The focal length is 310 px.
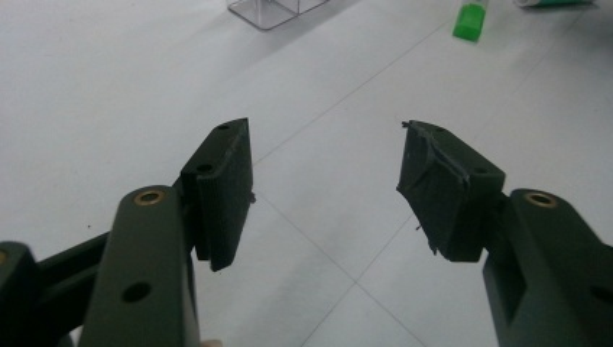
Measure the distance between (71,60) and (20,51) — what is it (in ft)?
0.134

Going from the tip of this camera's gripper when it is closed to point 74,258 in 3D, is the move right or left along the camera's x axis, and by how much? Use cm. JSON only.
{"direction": "left", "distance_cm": 5.7}

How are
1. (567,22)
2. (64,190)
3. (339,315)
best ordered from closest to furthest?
(339,315) → (64,190) → (567,22)

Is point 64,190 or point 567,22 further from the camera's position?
point 567,22

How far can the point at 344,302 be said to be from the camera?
157 millimetres

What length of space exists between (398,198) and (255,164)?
92 mm

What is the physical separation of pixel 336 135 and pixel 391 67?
0.095 meters

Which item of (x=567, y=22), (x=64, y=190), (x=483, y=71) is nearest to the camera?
(x=64, y=190)

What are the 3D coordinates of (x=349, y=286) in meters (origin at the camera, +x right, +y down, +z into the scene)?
(0.022, 0.058, 0.162)

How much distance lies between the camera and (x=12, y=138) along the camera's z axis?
20.0 centimetres

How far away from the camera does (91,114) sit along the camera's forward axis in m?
0.216

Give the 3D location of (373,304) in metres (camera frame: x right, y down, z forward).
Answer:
(0.034, 0.066, 0.157)

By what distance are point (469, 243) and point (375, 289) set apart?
3.38 inches

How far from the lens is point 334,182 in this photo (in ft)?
0.647

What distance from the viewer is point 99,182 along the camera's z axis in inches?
7.33

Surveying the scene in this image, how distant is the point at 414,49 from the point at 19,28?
340 millimetres

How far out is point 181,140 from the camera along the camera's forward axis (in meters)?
0.208

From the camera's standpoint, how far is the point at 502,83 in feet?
0.868

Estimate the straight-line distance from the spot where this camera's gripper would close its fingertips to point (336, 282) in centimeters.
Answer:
8.3

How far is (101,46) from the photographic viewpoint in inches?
10.18

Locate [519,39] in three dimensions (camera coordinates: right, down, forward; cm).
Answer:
(20.8, -13.1, 30.3)

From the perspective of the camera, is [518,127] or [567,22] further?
[567,22]

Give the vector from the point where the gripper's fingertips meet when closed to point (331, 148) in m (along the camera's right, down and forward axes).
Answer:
(0.012, -0.013, 0.105)

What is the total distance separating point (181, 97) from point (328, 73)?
0.117m

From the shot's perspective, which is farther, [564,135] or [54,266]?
[564,135]

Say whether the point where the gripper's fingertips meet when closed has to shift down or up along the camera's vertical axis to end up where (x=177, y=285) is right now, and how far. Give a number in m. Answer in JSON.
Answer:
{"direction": "down", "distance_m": 0.024}

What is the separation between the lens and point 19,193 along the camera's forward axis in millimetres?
179
